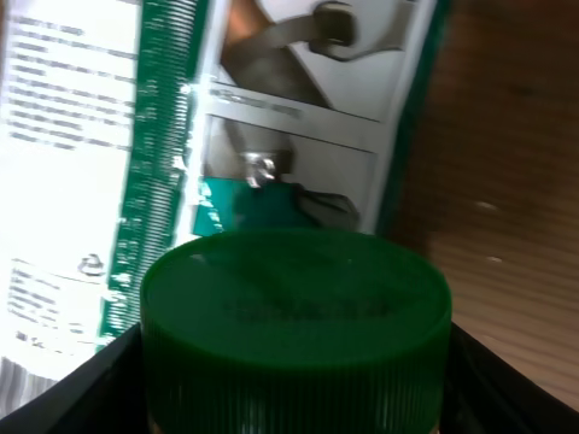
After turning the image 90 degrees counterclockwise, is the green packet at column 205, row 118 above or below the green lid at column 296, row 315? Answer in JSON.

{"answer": "below"}

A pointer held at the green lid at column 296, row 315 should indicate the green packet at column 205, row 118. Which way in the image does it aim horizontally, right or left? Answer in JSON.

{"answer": "left"}

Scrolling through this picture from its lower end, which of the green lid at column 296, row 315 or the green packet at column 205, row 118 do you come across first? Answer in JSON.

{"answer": "the green lid"}

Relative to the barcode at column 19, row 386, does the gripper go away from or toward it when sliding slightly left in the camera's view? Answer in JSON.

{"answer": "toward"}

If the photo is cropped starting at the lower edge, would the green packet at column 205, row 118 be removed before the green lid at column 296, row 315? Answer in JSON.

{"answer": "no"}

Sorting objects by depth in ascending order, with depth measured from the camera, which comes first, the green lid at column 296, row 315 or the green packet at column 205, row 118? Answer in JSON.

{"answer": "the green lid"}

